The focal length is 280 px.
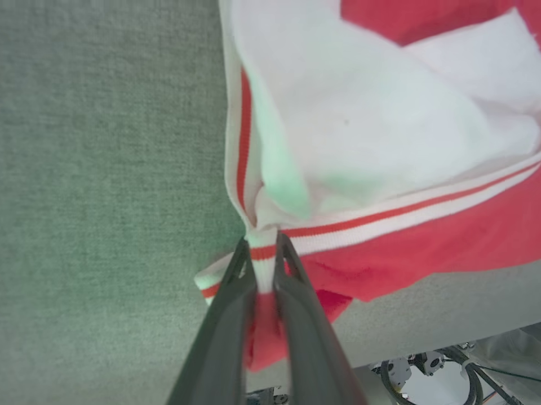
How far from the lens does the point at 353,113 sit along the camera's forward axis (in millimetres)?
96

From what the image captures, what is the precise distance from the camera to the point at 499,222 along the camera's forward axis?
146mm

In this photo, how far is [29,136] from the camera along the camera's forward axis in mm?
84

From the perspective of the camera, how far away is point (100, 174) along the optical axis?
0.307 feet

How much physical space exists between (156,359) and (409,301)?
0.143 meters

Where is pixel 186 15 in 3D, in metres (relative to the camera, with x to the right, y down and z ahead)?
(-0.026, -0.059, 0.084)

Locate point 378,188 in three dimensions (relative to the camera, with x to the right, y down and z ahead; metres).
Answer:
(0.044, -0.006, 0.113)

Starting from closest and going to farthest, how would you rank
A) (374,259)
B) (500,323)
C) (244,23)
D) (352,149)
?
(244,23), (352,149), (374,259), (500,323)

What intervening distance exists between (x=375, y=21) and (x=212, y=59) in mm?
54

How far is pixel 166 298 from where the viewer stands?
0.120 meters

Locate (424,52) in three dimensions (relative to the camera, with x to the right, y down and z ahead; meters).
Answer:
(0.054, -0.053, 0.093)

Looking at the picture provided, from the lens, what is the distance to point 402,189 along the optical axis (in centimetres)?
11.7

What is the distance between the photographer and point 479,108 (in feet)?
0.348

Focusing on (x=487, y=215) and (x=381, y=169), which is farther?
(x=487, y=215)

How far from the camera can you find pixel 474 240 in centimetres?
14.7

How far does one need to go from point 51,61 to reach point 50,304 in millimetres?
91

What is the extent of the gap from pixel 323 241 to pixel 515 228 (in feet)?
0.399

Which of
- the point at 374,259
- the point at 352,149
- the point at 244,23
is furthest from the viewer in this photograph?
the point at 374,259

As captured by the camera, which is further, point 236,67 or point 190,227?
point 190,227

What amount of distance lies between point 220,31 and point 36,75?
2.27 inches

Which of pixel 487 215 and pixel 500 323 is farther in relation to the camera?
pixel 500 323

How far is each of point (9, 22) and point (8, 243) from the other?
72 mm

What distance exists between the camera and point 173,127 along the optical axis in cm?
9.4
